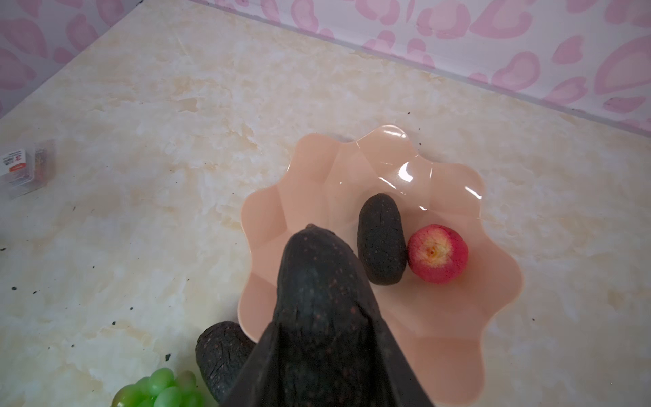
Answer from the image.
I'm about to grab the dark avocado at <380, 238>. How wide is it in centimeters?
Answer:
Roughly 4.6 centimeters
The peach-pink scalloped fruit bowl at <437, 318> is how far from the dark avocado at <380, 238> in centimeters?
Answer:
Roughly 8.5 centimeters
